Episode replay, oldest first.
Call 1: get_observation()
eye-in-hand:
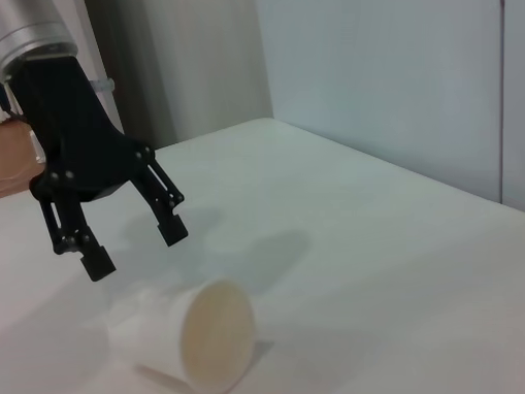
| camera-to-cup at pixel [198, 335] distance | 39.3 centimetres. |
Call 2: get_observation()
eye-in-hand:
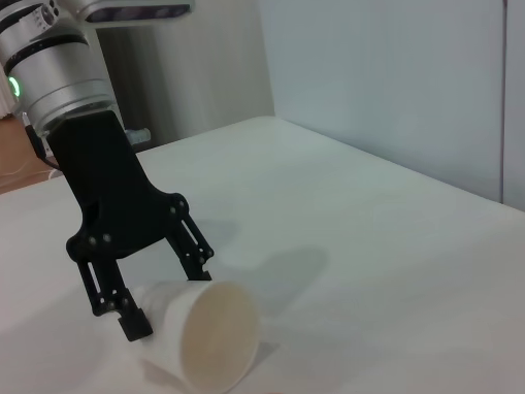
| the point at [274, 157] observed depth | 80.2 centimetres. |
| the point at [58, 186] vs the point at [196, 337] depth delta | 41.5 centimetres. |
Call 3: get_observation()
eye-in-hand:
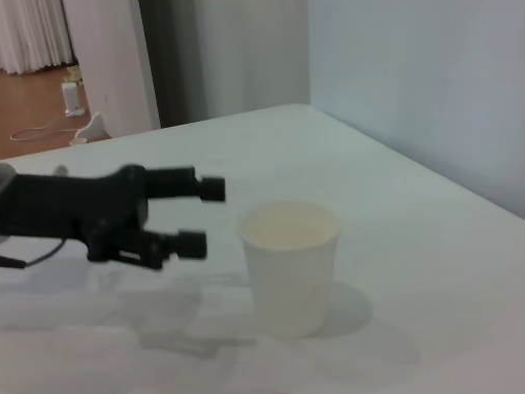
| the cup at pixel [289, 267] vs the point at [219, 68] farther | The point at [219, 68]. |
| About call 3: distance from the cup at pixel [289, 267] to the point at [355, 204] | 24.4 centimetres. |
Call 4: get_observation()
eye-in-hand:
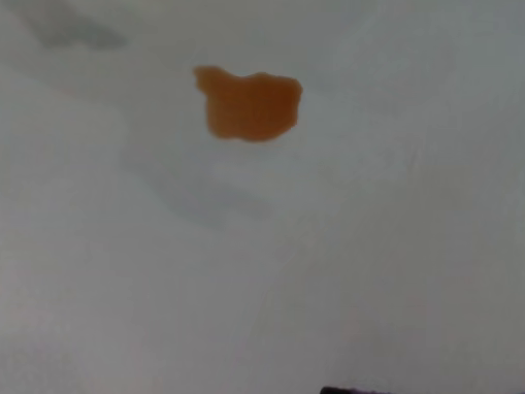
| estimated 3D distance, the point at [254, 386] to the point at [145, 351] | 4.3 centimetres. |
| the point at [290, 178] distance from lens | 27.1 centimetres. |
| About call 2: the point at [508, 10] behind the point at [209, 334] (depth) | 13.5 centimetres. |
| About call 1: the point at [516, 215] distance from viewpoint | 57.7 centimetres. |
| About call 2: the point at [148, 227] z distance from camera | 38.6 centimetres. |
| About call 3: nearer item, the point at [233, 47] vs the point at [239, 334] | The point at [239, 334]. |
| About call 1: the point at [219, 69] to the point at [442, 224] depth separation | 78.1 centimetres. |
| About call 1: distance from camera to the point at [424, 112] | 66.7 centimetres. |
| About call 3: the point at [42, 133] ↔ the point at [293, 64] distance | 197.0 centimetres. |
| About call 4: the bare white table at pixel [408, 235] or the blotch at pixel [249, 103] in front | The bare white table. |
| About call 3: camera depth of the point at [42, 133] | 287.6 centimetres. |
